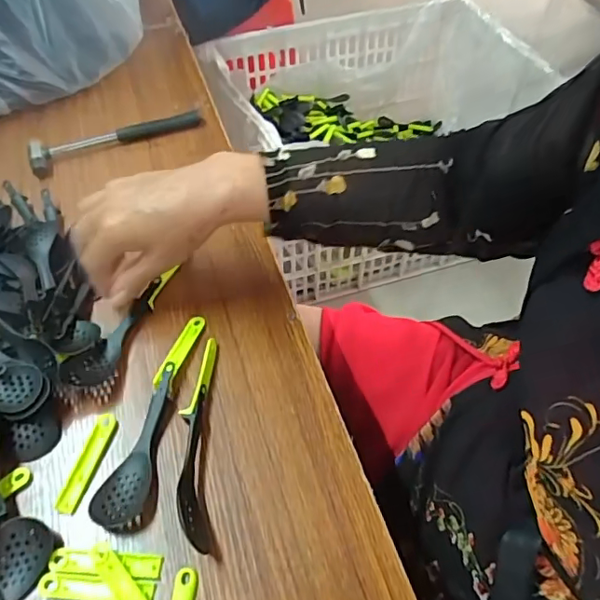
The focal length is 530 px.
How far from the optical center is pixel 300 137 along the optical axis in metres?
1.353

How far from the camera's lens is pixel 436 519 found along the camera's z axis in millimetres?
440

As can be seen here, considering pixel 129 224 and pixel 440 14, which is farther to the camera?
pixel 440 14

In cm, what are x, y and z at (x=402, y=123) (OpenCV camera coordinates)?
(33.2, -56.9, 169.3)

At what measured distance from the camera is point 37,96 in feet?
2.242

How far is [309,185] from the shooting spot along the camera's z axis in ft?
1.370

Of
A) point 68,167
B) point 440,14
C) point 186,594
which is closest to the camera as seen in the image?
point 186,594

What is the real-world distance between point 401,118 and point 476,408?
1.438 meters

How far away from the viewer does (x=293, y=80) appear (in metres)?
1.446

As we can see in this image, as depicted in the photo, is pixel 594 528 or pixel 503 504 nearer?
pixel 594 528

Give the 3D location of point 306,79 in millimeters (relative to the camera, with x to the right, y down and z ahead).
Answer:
(17, -607, 1449)

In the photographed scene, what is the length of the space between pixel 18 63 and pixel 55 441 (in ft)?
1.577

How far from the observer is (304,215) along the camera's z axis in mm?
430

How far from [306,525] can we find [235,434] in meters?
0.090

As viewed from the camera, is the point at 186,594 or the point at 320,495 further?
the point at 320,495

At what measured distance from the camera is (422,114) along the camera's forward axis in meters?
1.717

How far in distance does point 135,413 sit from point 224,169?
211 millimetres

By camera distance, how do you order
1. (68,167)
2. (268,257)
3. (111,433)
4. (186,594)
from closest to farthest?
(186,594), (111,433), (268,257), (68,167)

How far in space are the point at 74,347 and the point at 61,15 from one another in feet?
1.433

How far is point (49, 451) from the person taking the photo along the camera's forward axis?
0.416 metres

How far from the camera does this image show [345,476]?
394mm

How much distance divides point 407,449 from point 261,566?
7.99 inches

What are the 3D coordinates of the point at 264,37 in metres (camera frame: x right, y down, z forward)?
(-0.094, -0.689, 1.381)
